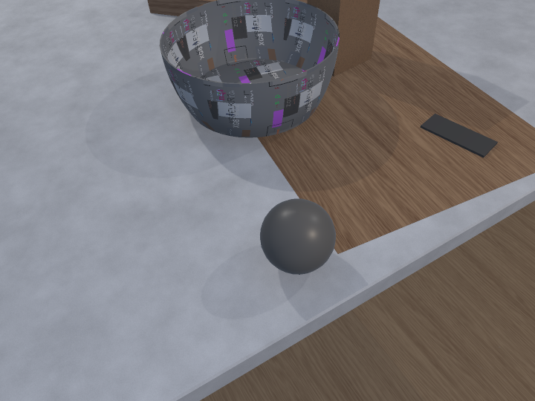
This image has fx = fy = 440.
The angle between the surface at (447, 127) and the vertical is 90 degrees.
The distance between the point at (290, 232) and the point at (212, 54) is 38.5cm.
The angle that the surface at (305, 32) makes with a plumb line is 10 degrees.
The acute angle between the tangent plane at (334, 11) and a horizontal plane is 90 degrees.
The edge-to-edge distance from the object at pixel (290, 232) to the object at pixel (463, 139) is 22.0cm.
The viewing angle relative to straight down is 42 degrees.
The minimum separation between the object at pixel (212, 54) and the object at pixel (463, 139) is 12.6cm.
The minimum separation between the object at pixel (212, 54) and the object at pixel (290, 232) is 13.7cm.
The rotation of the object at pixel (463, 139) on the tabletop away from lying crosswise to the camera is 45 degrees.
